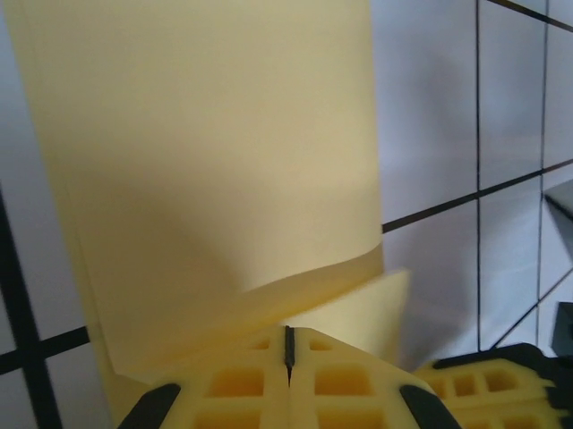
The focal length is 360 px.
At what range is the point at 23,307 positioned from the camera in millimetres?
70

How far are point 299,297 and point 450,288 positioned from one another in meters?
0.102

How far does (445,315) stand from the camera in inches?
7.01

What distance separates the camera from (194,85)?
0.088 metres

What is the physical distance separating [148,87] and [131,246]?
1.45 inches

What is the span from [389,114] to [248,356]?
105 millimetres

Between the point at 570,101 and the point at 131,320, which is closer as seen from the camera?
the point at 131,320

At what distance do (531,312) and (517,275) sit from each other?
0.046m

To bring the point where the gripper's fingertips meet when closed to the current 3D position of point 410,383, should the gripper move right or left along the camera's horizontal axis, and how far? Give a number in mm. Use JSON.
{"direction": "right", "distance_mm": 21}

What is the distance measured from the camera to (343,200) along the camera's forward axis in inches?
4.89

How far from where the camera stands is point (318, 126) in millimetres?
114

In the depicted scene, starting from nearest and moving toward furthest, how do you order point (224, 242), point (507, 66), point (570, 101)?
point (224, 242) < point (507, 66) < point (570, 101)

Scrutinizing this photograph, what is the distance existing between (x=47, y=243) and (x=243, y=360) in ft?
0.153

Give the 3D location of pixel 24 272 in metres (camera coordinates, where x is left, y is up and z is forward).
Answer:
(0.052, -0.011, 0.069)

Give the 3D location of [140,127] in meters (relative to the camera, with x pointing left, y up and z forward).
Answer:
(0.033, 0.020, 0.080)

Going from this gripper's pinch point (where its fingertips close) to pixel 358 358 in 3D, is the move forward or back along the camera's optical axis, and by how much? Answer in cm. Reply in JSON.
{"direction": "back", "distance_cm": 2.1}

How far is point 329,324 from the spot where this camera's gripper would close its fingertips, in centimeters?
3.4

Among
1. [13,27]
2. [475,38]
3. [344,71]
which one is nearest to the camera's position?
[13,27]

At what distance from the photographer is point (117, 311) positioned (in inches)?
3.19

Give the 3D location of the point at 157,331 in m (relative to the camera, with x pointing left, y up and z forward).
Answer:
(0.032, -0.028, 0.087)

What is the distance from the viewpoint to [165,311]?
0.088 m

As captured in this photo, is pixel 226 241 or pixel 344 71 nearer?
pixel 226 241

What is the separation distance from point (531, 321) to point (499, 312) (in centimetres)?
6.5

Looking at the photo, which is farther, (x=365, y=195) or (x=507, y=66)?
(x=507, y=66)

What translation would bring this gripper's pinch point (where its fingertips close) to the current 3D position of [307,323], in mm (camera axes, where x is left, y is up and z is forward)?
(-6, -1, 23)

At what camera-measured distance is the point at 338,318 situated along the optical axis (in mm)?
127

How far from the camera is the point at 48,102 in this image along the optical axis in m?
0.069
